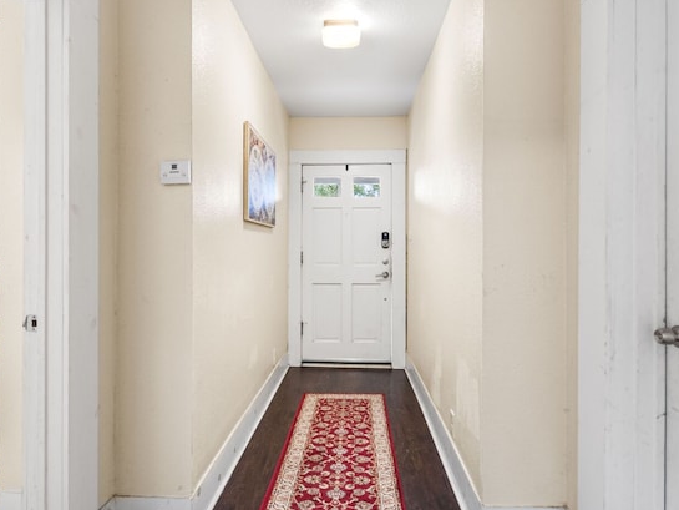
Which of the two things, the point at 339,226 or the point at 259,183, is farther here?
the point at 339,226

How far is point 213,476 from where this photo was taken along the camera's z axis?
1.94m

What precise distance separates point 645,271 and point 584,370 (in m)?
0.37

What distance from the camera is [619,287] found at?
4.38ft

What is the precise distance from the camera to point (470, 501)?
1.80 metres

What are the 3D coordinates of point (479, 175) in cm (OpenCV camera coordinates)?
(54, -31, 173)

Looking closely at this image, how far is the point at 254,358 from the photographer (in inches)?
113

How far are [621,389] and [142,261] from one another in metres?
1.70

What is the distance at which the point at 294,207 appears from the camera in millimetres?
4320

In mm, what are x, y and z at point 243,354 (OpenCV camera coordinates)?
(-552, 573, 2571)

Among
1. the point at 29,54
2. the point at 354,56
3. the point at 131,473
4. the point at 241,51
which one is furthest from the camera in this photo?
the point at 354,56

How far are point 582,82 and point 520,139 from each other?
0.86ft

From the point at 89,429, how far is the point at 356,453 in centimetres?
136

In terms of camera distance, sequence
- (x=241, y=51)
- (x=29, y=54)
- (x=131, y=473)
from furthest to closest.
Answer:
(x=241, y=51), (x=131, y=473), (x=29, y=54)

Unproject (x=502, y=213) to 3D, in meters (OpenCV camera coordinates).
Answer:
(0.61, -0.15, 1.66)

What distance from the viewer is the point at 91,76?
1.56m

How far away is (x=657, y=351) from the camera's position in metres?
1.32

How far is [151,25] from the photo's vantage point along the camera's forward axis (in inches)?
68.0

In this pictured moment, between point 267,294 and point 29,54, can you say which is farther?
point 267,294

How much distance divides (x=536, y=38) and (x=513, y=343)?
3.73ft

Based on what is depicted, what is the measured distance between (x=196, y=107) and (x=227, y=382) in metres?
1.29

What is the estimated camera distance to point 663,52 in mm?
1305

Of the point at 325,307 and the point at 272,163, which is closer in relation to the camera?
the point at 272,163
